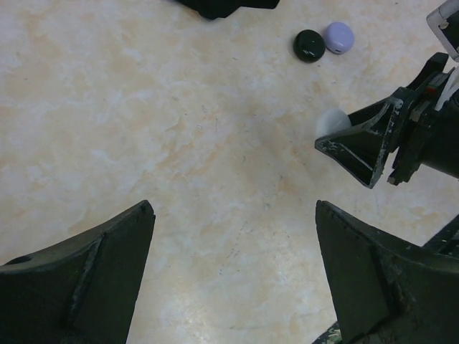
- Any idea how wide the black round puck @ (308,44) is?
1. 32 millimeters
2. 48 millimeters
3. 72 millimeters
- 2.
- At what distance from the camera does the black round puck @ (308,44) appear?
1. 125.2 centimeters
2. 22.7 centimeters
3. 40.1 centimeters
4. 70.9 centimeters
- 3.
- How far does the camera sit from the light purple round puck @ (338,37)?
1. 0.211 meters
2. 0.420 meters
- 2.
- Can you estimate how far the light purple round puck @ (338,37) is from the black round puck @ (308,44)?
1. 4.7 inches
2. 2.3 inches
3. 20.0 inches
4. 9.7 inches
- 2.
